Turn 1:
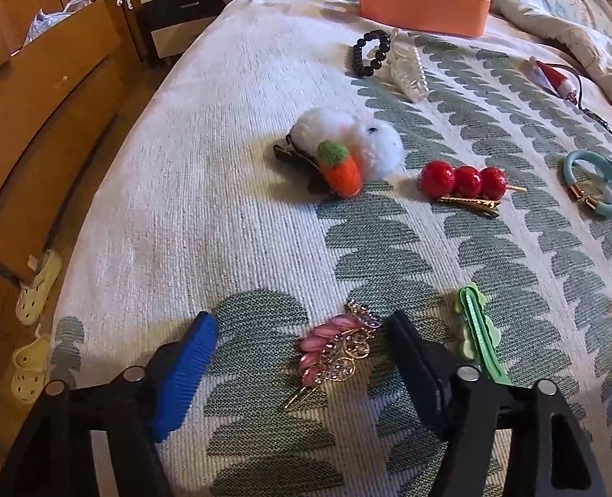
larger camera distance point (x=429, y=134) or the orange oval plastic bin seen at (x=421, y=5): orange oval plastic bin seen at (x=421, y=5)
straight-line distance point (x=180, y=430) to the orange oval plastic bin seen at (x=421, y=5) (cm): 47.3
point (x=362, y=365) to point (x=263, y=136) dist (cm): 14.0
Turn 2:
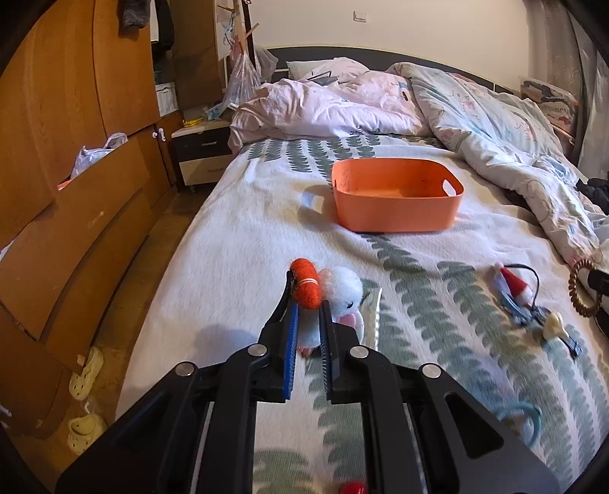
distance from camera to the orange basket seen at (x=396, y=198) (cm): 27.7
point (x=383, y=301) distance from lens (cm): 24.9
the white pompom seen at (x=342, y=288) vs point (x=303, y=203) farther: point (x=303, y=203)
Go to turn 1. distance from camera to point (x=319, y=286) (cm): 12.2
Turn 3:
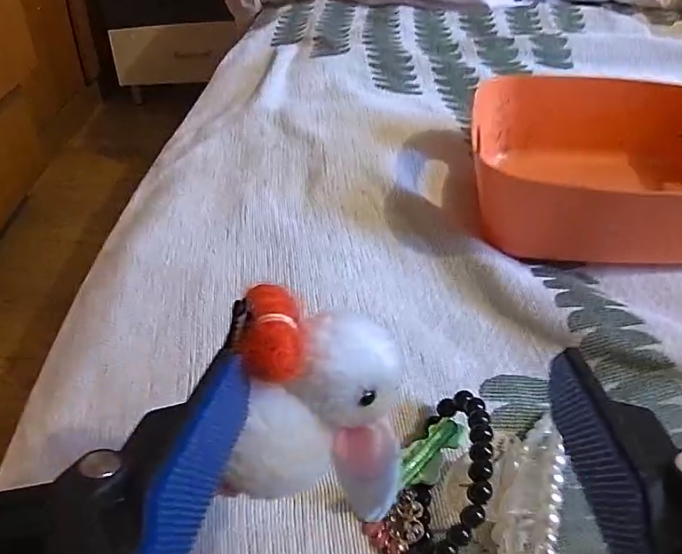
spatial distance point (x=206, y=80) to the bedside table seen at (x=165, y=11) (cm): 21.7
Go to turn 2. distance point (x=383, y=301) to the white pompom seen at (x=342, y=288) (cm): 15.4
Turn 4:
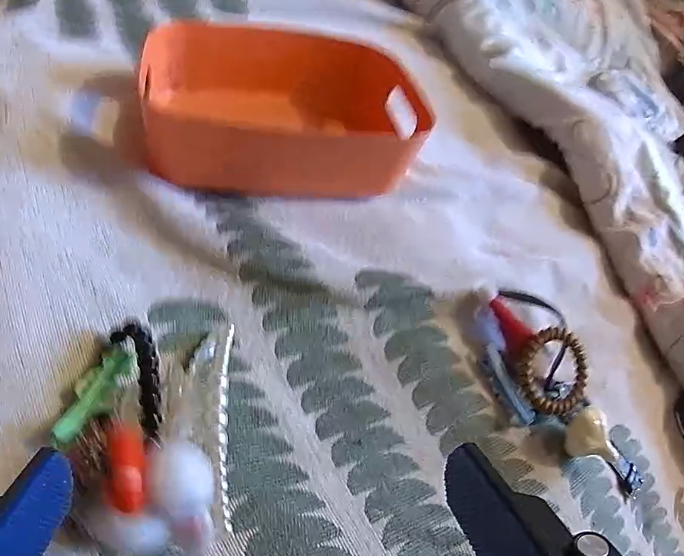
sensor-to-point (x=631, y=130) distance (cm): 49.0
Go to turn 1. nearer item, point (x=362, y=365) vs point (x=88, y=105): point (x=362, y=365)
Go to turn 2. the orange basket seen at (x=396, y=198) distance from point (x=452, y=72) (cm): 168.2
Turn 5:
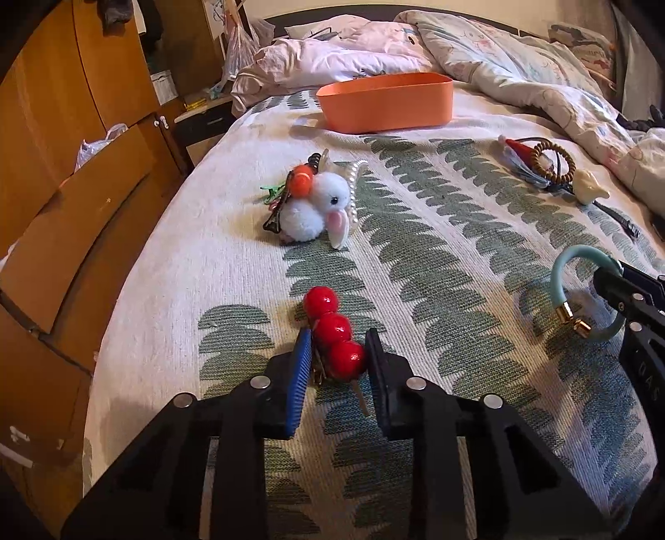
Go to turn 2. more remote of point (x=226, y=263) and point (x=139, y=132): point (x=139, y=132)
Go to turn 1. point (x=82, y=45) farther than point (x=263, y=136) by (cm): 36.0
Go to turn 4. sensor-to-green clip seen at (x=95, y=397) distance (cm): 18.5
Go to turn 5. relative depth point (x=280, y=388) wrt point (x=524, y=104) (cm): -28.3
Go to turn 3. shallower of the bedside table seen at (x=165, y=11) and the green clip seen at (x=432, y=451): green clip
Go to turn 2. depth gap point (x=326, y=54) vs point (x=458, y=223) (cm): 76.6
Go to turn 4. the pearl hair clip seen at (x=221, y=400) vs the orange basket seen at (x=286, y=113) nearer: pearl hair clip
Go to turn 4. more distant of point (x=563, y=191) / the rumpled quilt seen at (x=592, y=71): rumpled quilt seen at (x=592, y=71)
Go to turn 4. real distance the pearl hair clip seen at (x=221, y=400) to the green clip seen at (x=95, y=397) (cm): 5.8
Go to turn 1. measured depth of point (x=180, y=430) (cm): 9.0
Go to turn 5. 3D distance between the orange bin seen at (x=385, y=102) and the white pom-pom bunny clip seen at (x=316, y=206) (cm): 21.9
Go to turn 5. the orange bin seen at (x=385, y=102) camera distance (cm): 27.7
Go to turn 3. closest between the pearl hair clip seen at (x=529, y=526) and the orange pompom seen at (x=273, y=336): orange pompom
